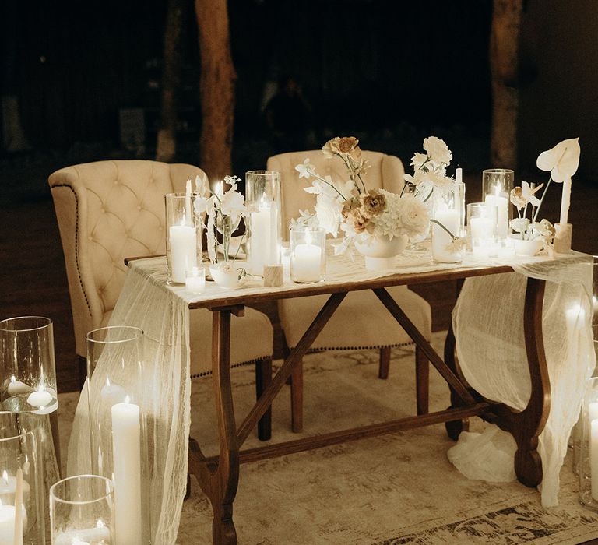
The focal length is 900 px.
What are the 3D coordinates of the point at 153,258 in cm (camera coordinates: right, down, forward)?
(-45, -4, 279)

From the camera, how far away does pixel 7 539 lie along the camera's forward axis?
6.18 feet

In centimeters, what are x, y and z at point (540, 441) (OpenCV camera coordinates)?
(77, 54, 285)

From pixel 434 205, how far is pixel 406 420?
676 millimetres

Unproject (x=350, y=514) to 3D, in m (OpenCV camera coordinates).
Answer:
(0.15, 0.73, 2.70)

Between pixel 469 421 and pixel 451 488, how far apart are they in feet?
1.79

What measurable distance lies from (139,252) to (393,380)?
1259 millimetres

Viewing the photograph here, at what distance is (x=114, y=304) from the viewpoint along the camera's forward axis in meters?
3.18

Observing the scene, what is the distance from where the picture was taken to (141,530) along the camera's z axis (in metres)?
2.27

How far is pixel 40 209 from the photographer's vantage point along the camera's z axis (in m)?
8.23

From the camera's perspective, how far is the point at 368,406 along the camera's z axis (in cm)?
357

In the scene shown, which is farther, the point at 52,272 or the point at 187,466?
the point at 52,272

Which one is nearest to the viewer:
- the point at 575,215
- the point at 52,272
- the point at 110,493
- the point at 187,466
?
the point at 110,493

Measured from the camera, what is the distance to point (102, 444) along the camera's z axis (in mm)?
2250

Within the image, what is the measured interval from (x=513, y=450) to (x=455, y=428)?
30cm

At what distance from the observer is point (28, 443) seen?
1.88 meters

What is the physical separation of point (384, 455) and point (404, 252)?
2.49 feet

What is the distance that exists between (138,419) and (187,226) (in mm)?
557

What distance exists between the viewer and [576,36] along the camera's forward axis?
10.0 metres

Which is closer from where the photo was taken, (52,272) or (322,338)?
(322,338)

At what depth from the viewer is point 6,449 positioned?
187cm

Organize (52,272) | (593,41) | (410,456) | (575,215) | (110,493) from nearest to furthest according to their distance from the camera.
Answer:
(110,493), (410,456), (52,272), (575,215), (593,41)

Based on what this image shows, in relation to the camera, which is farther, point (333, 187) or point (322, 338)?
point (322, 338)
